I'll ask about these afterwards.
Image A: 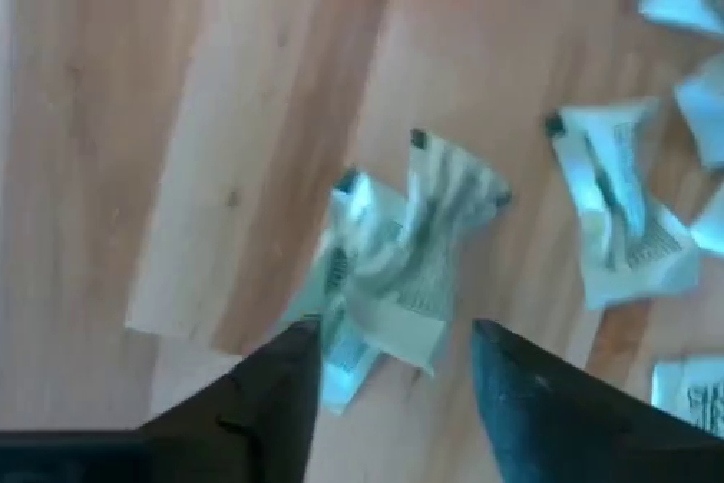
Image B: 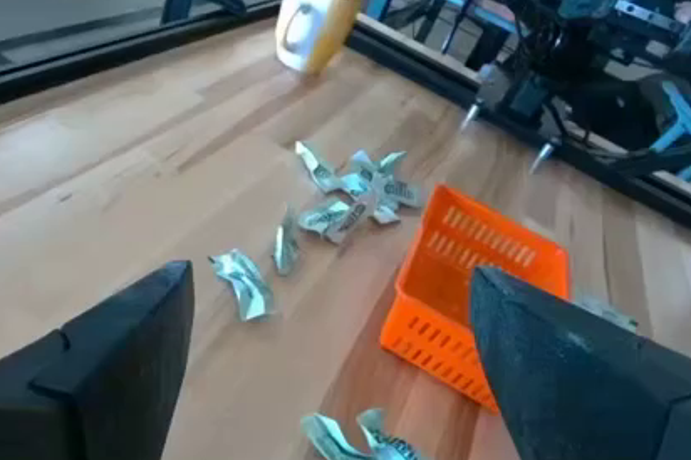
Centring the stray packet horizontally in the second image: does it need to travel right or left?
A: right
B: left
A

